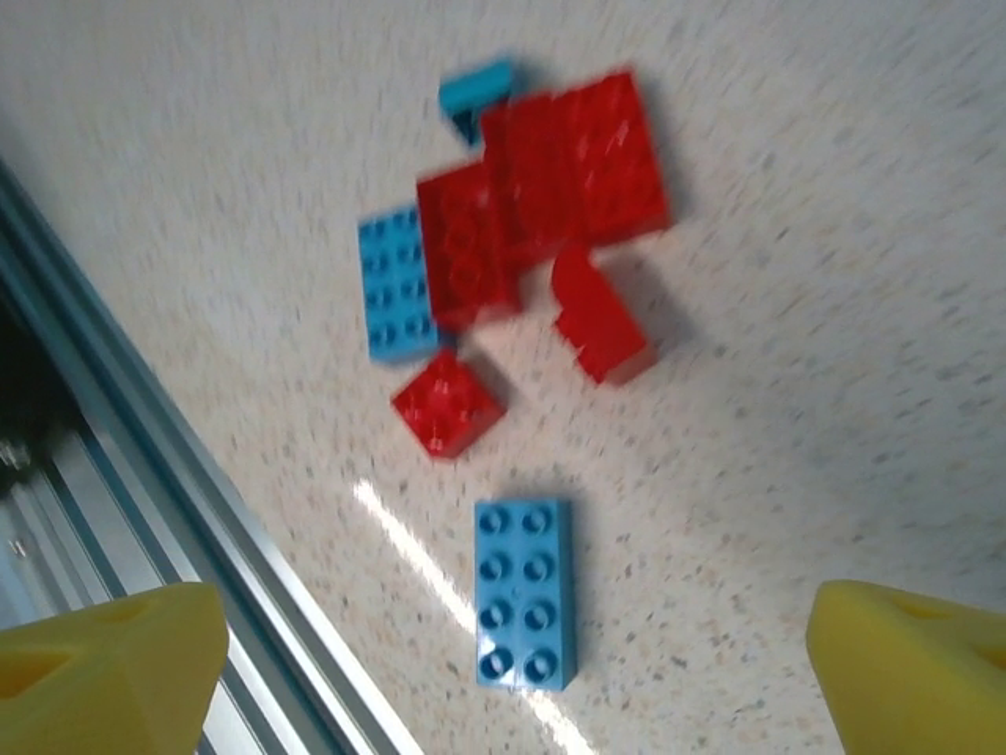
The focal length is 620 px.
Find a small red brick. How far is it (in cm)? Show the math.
Position in the image: (450, 403)
Edges: (415, 438), (479, 375)
Span in pixels = sqrt((479 - 415)^2 + (438 - 375)^2) = 90 px
Actual span ≈ 3.4 cm
Depth = focal length * actual span / span in pixels = 620 * 3.4 / 90 = 23.4 cm
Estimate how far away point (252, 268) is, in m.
0.308
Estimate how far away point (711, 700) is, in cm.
20.5
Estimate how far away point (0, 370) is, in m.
0.331
